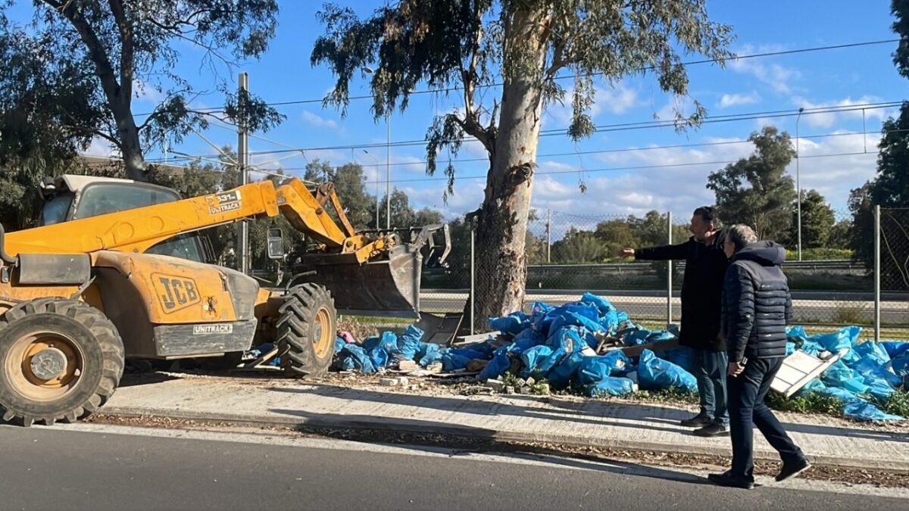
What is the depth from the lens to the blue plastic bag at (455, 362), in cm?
953.9
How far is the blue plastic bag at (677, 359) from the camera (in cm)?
851.6
